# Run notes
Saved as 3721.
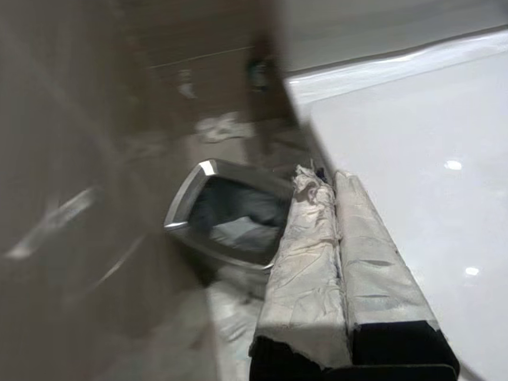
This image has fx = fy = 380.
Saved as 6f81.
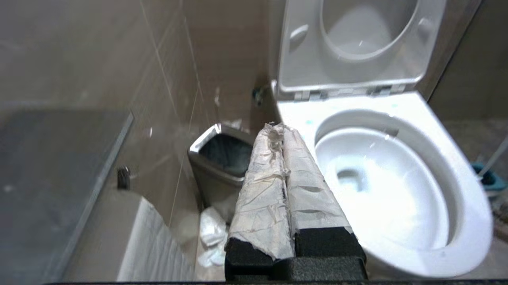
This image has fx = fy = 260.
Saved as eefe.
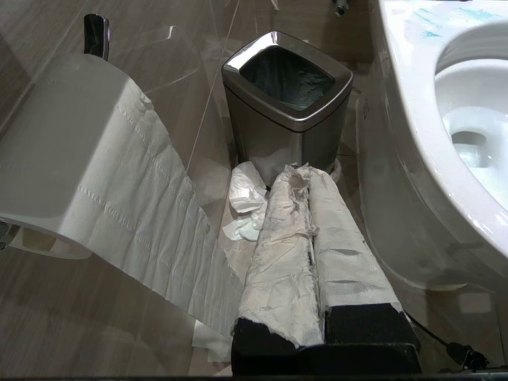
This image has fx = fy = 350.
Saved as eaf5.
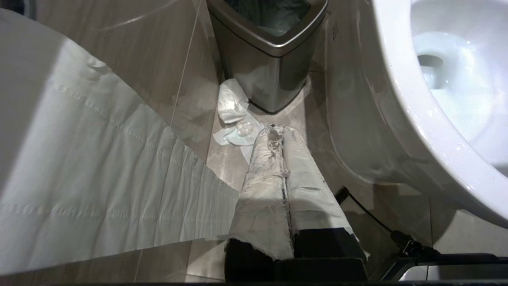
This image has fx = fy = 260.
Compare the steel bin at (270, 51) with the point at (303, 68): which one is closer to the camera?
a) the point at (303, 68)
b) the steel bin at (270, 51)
b
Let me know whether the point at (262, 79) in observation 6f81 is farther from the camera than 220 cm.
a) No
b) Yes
a
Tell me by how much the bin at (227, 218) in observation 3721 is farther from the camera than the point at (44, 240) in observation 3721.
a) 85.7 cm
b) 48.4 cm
b
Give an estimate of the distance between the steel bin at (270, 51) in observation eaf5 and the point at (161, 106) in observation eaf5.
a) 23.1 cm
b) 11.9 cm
a
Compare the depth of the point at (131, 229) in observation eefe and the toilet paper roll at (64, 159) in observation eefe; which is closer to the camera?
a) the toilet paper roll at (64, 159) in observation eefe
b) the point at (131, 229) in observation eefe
a
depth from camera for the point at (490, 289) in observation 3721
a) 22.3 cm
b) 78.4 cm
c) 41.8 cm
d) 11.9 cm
c
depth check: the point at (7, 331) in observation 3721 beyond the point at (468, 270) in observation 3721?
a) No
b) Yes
a
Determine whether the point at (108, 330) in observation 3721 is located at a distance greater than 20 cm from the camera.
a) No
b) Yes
b
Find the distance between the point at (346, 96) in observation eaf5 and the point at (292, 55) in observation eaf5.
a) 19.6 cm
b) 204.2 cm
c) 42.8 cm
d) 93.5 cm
a
